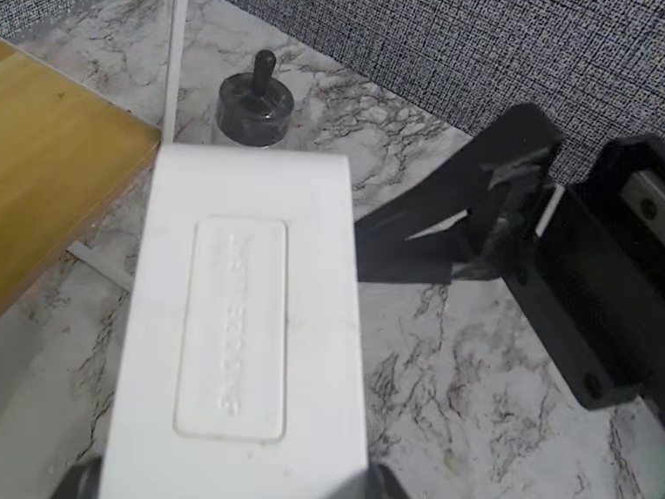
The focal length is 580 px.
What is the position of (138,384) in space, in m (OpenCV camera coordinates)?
(-0.030, 0.019, 0.088)

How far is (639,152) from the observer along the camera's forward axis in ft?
0.598

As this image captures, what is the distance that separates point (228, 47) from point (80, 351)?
38.5 centimetres

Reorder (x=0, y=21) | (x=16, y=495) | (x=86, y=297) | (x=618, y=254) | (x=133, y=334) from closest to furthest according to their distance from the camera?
(x=133, y=334), (x=618, y=254), (x=16, y=495), (x=86, y=297), (x=0, y=21)

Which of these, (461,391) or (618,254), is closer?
(618,254)

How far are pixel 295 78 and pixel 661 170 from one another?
523 mm

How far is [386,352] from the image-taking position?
49.1cm

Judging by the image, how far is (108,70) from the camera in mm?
564

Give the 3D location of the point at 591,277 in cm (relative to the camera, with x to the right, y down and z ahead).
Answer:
(7.5, 0.6, 19.7)

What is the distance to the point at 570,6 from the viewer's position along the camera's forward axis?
626 mm

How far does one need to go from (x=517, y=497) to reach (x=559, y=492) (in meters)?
0.033

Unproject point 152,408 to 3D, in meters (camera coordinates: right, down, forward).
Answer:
(-0.028, 0.022, 0.088)

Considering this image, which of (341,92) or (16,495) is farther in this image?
(341,92)

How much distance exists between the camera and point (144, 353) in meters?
0.089

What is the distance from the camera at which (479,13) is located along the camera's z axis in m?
0.665

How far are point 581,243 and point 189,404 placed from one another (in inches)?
5.72

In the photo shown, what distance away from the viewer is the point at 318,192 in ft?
0.379

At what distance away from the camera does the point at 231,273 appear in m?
0.096

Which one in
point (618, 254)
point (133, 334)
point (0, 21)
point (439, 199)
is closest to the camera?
point (133, 334)

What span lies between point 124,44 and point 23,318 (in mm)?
326

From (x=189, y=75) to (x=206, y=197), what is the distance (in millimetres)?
543

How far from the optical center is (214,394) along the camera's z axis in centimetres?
9.2

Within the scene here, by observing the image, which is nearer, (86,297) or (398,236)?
(398,236)
